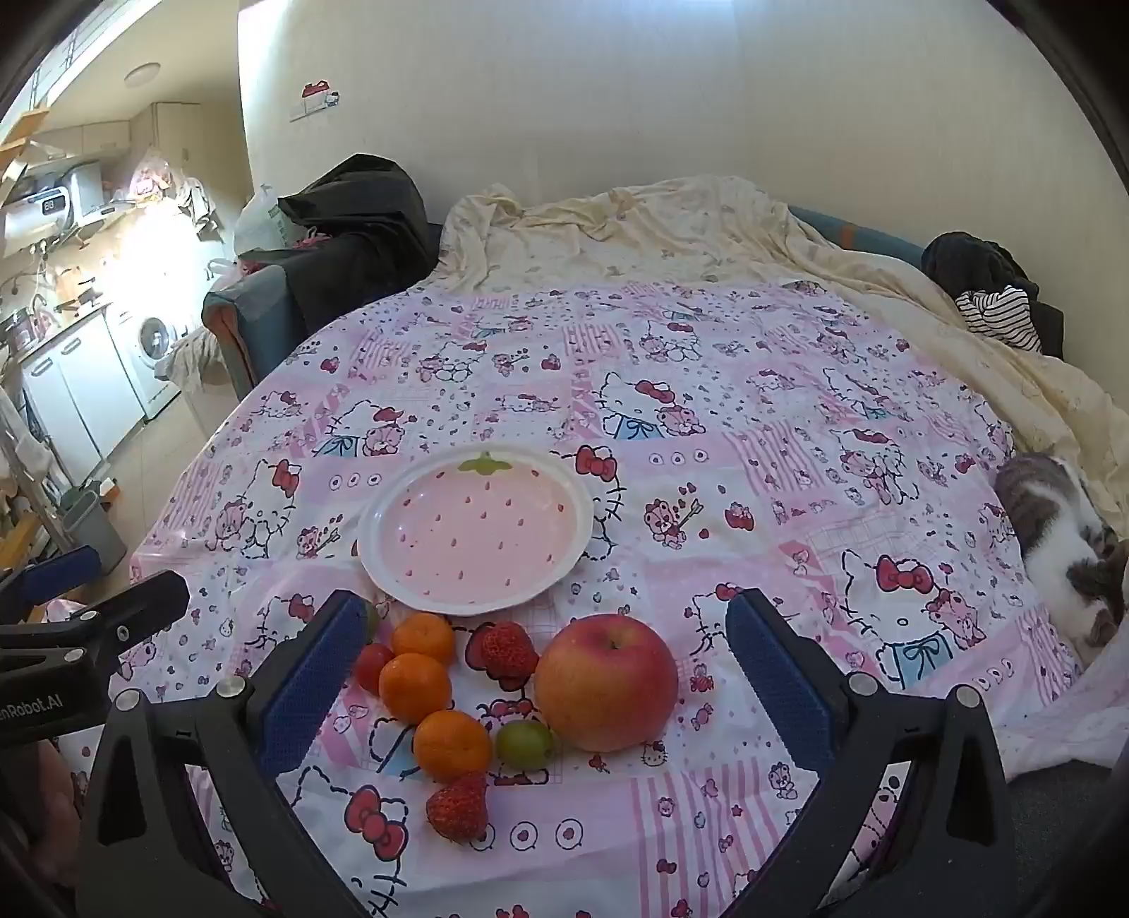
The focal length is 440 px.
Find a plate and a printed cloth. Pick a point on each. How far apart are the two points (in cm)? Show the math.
Plate: pixel (476, 530), depth ≈ 38.0 cm
Printed cloth: pixel (762, 435), depth ≈ 41.5 cm
Offset across the image ≈ 30.1 cm
Depth offset = 41.5 - 38.0 = 3.5 cm
Distance = √(offset across the image² + depth offset²) = √(30.1² + 3.5²) = 30.3 cm
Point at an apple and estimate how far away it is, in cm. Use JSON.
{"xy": [605, 680], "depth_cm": 19.9}
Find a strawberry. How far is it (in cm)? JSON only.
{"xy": [456, 811], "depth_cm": 15.9}
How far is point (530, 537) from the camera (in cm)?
37.0
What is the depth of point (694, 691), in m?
0.230
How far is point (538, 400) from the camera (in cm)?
52.5
